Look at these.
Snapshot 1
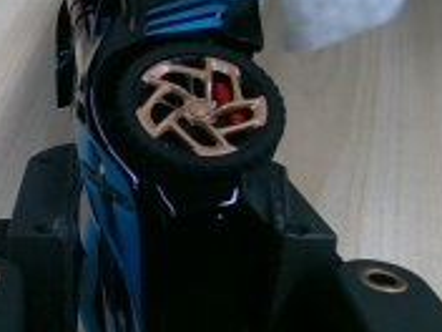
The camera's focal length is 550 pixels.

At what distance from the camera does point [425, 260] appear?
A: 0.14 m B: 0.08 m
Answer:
A
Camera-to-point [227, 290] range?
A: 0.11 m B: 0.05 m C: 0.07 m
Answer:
C
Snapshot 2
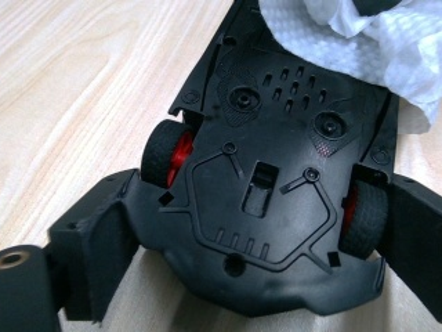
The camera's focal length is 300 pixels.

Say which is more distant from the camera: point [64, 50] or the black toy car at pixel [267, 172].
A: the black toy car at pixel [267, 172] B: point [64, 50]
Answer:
B
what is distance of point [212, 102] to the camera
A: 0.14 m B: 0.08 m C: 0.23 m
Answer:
B
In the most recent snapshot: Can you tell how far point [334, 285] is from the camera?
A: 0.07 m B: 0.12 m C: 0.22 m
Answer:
A
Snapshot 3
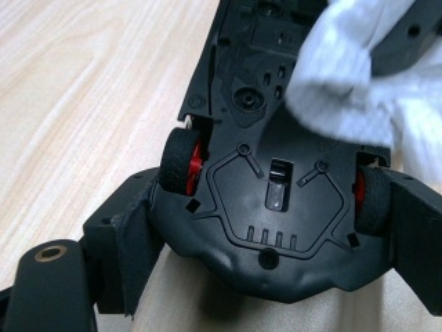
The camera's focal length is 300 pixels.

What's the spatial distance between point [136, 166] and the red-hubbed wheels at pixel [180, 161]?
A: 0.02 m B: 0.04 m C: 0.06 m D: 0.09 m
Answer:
C
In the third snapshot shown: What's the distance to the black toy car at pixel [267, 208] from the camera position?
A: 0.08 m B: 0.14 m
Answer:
A
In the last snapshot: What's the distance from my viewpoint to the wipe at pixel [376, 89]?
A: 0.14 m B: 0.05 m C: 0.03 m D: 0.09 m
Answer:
D
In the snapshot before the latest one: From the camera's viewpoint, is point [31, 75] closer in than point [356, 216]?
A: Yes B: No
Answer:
B
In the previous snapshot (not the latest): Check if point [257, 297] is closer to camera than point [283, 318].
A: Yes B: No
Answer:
A
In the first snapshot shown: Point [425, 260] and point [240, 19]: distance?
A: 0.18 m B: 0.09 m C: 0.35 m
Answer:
B
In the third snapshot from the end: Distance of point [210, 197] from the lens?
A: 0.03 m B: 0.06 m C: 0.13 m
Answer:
B
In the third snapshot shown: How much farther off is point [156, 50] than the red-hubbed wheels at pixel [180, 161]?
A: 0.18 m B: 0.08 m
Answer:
B
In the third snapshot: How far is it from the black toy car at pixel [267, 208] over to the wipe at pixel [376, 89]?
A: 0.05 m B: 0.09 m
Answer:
A
